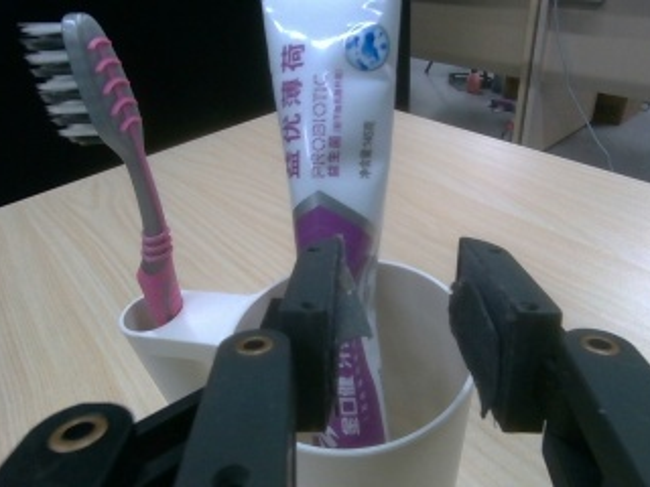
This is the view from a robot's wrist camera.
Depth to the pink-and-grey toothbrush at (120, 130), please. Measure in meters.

Approximately 0.122 m.

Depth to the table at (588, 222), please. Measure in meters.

Approximately 0.323 m.

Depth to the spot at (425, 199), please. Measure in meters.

Approximately 0.375 m.

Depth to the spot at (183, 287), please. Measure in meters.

Approximately 0.322 m.

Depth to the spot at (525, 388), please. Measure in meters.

Approximately 0.070 m.

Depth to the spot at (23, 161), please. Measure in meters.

Approximately 0.541 m.

